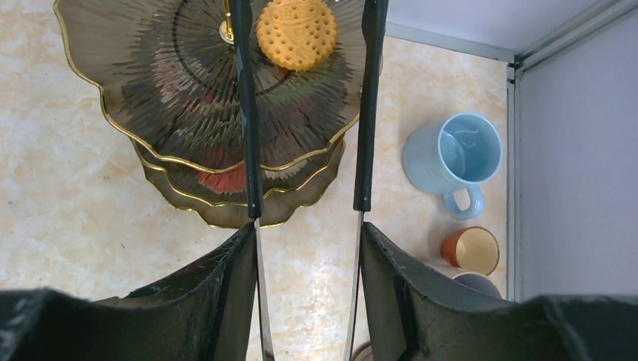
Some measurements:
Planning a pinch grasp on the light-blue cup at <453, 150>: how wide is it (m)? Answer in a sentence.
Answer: The light-blue cup at <453, 150> has a width of 0.104 metres.
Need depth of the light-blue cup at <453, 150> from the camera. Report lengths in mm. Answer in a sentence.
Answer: The distance from the camera to the light-blue cup at <453, 150> is 460 millimetres.
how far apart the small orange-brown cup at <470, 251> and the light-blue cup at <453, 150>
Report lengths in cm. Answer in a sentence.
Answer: In the real scene, the small orange-brown cup at <470, 251> and the light-blue cup at <453, 150> are separated by 14.1 centimetres, point to point.
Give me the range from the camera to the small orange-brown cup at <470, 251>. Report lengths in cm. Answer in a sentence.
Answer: The distance from the camera to the small orange-brown cup at <470, 251> is 41.2 centimetres.
